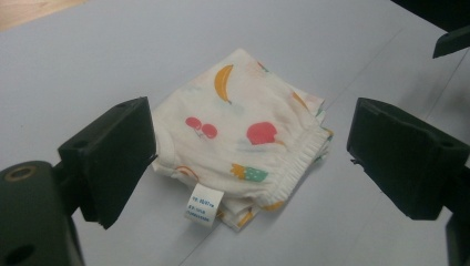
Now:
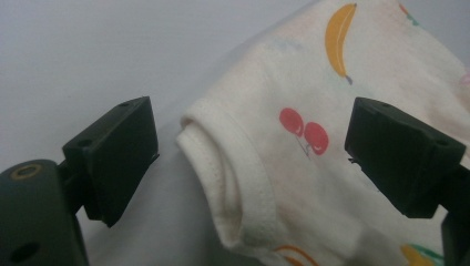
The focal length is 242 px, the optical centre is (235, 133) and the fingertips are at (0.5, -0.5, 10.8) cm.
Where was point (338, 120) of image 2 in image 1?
[223, 122]
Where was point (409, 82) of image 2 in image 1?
[264, 100]
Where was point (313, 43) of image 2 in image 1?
[207, 86]
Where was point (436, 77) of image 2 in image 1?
[278, 96]
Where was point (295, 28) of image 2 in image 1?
[197, 80]
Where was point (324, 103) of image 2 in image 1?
[214, 114]
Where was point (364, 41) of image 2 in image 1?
[238, 82]
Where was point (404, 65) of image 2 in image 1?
[261, 92]
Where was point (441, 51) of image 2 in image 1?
[280, 83]
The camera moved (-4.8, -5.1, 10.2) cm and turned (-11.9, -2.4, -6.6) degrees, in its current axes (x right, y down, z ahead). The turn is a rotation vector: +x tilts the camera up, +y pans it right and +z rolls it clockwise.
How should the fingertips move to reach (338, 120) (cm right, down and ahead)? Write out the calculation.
Match in image 1: (223, 122)
Lens distortion: small
Without the rotation = (223, 122) rotated by (11.9, 2.4, 6.6) degrees = (237, 70)
Shift in x = 237 - 338 = -101 px
Pixels from centre = 237 - 235 = 2 px
Depth = (focal length * move right - pixels from centre * move ahead) / shift = (242 * (-4.8) - 2 * 10.2) / (-101) = (-1161.6 - 20.4) / (-101) = -1182 / (-101) = 11.7 cm
Right of the camera = (x - centre x) * depth / focal length = (338 - 235) * 11.7 / 242 = 5.0 cm
Down from the camera = (y - centre y) * depth / focal length = (120 - 133) * 11.7 / 242 = -0.6 cm
From the fingertips = (right, down, depth) - fingertips = (5.0, -0.6, 11.7) - (0.5, -0.5, 10.8) = (4.5, -0.1, 0.9) cm
Between the fingers? maybe
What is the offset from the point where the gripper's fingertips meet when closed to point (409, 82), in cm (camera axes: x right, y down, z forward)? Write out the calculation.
Match in image 1: (264, 100)
Lens distortion: small
Without the rotation = (264, 100) rotated by (11.9, 2.4, 6.6) degrees = (283, 51)
Shift in x = 283 - 409 = -126 px
Pixels from centre = 283 - 235 = 48 px
Depth = (focal length * move right - pixels from centre * move ahead) / shift = (242 * (-4.8) - 48 * 10.2) / (-126) = (-1161.6 - 489.6) / (-126) = -1651.2 / (-126) = 13.1 cm
Right of the camera: about 9.6 cm
Down from the camera: about -2.8 cm
From the fingertips = (right, down, depth) - fingertips = (9.6, -2.8, 13.1) - (0.5, -0.5, 10.8) = (9.1, -2.3, 2.3) cm
Between the fingers? no
